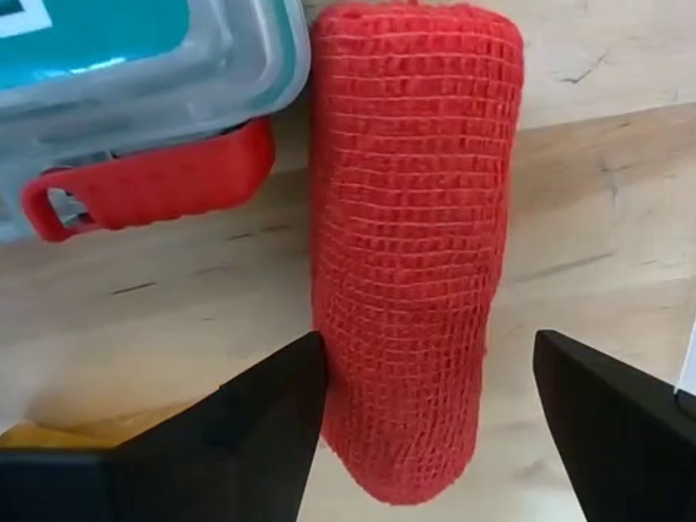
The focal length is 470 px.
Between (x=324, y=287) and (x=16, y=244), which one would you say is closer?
(x=324, y=287)

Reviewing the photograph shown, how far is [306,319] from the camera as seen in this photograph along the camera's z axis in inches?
5.18

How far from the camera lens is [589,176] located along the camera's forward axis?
106 millimetres

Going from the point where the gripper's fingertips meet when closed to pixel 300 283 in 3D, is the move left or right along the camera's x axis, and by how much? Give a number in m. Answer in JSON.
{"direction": "left", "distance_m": 0.033}

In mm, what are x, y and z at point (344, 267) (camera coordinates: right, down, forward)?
(0, 1, 90)

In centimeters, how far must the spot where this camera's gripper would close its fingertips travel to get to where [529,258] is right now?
3.5

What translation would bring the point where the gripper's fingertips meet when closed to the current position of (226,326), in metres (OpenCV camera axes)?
(-0.054, -0.002, 0.028)

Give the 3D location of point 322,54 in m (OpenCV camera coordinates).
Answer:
(-0.004, -0.035, 0.080)

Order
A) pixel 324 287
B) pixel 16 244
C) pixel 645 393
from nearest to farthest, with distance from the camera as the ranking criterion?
pixel 645 393 → pixel 324 287 → pixel 16 244

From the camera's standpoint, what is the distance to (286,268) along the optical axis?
0.412 ft

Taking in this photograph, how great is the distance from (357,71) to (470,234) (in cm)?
3.4

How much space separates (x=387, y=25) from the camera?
0.074 m

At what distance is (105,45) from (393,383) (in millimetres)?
73

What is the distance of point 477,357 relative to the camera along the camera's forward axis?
9.7 centimetres

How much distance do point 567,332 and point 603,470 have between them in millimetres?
57

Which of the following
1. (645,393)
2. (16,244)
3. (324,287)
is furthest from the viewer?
(16,244)

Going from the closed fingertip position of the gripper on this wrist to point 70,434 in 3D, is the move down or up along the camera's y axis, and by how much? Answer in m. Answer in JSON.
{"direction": "down", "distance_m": 0.033}

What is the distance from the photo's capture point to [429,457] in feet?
0.328

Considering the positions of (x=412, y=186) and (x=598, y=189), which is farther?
(x=598, y=189)

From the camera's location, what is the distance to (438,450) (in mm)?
100

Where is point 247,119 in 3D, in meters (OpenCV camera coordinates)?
(-0.015, -0.022, 0.075)

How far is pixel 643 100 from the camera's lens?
98 mm

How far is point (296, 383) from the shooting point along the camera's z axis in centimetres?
8.0

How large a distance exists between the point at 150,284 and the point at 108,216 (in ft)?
0.173

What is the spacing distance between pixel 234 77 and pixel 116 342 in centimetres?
10.2

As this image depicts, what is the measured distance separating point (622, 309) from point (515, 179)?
0.162ft

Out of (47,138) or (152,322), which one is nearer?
(47,138)
